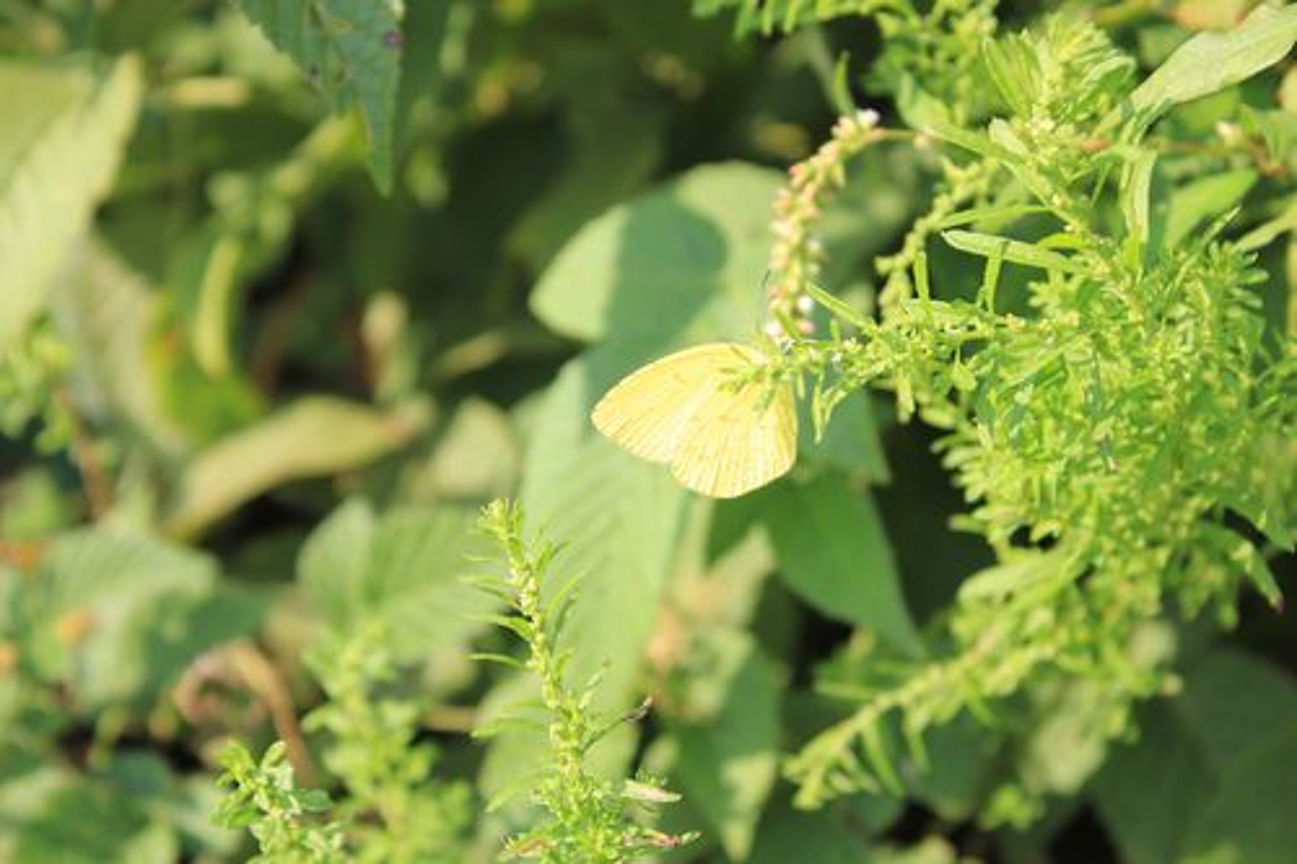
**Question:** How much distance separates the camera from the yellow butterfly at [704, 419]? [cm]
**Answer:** About 35.5 cm from the camera.

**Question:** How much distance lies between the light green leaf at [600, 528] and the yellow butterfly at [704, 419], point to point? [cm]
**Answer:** That's roughly 10.6 cm.

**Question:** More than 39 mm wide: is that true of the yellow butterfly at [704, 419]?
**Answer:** No.

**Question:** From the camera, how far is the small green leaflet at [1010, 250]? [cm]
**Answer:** The camera is 33.1 cm from the small green leaflet at [1010, 250].

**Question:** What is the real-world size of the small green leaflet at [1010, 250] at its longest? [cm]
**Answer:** It's about 1.8 cm long.

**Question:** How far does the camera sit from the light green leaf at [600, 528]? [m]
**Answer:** It's about 0.458 m away.

